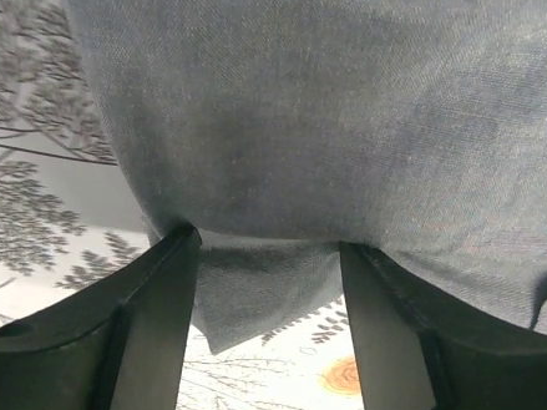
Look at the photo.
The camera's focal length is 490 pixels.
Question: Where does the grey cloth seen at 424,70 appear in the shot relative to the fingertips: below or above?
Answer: above

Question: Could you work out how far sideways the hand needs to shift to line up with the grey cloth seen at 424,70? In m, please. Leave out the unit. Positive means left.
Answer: -0.038

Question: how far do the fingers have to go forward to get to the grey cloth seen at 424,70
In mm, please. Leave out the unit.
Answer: 14

